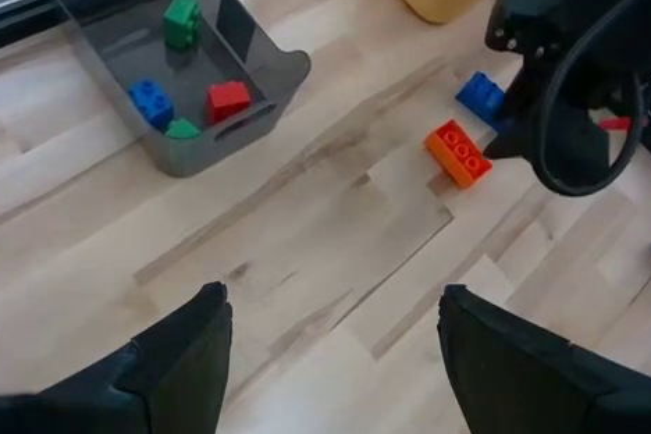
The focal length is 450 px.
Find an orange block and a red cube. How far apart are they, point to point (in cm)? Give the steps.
Orange block: at (451, 146), depth ≈ 44.1 cm
Red cube: at (228, 100), depth ≈ 37.8 cm
Offset across the image ≈ 21.0 cm
Depth offset = 44.1 − 37.8 = 6.3 cm
Straight-line distance = √(offset across the image² + depth offset²) = √(21.0² + 6.3²) = 21.9 cm
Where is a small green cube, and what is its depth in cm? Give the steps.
Position in the image: (182, 13)
Edges: (163, 18), (197, 24)
Apparent size = √((197 − 163)² + (24 − 18)²) = 35 px
True size ≈ 3.0 cm
Distance from the camera = focal length × true size / apparent size = 450 × 3.0 / 35 = 38.6 cm
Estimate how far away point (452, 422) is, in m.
0.368
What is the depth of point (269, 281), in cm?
37.0
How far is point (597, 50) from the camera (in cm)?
28.1
